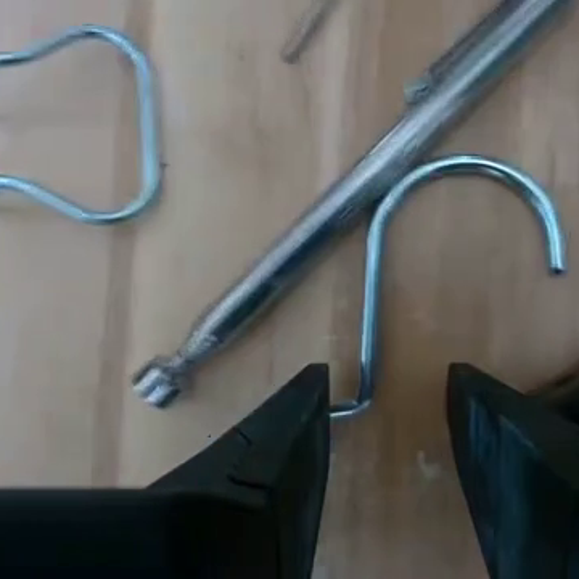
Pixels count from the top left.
- What's the spacing between the jaw tips and the loose silver hook at column 378, row 275? In millimetres, please.
- Approx. 23 mm
- camera to the slim silver rod at column 356, row 192 distance pls
In millimetres, please.
- Approx. 112 mm
- left/right distance from the fingertips to the slim silver rod at column 356, row 192
In millimetres, please.
- 8 mm left
